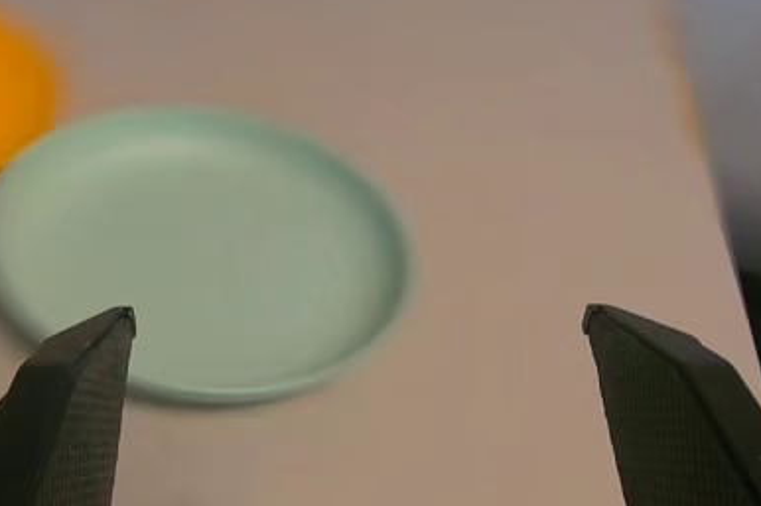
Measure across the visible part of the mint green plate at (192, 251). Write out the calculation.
Actual size ≈ 17.9 cm
Endpoints: (14, 162), (374, 342)
Size in the image = √((374 − 14)² + (342 − 162)²) = 402 px
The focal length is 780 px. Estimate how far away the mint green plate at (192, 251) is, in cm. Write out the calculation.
Depth = focal length × actual size / size in the image = 780 × 17.9 / 402 = 34.7 cm
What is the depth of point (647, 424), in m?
0.11
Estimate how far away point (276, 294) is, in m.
0.35
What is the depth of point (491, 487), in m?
0.31
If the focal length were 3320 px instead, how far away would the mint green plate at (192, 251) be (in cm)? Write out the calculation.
Depth = focal length × actual size / size in the image = 3320 × 17.9 / 402 = 147.8 cm
